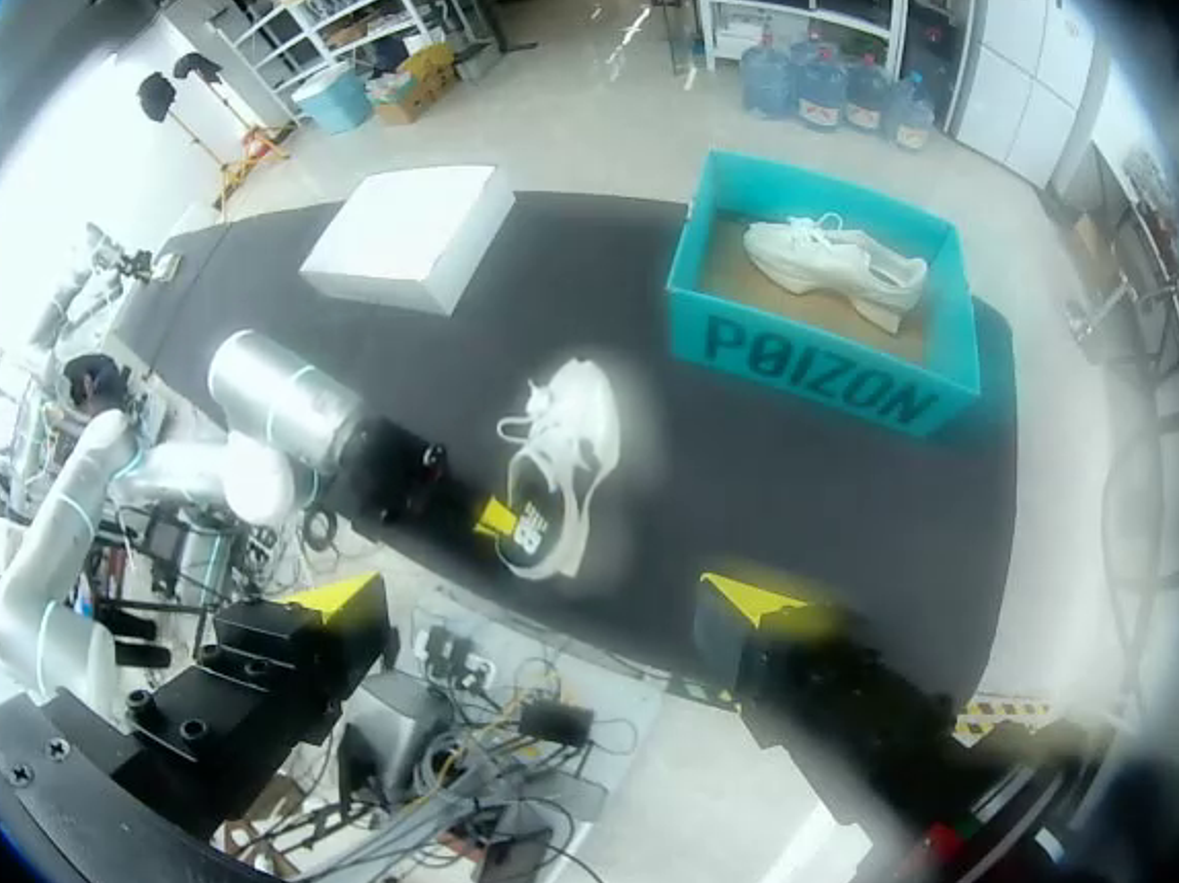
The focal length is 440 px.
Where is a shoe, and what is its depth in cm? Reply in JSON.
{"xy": [567, 438], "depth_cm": 52.1}
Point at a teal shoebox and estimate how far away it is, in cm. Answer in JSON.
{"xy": [804, 346], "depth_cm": 41.9}
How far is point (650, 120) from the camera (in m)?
1.840
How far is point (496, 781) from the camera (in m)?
0.950
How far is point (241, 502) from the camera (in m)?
0.401
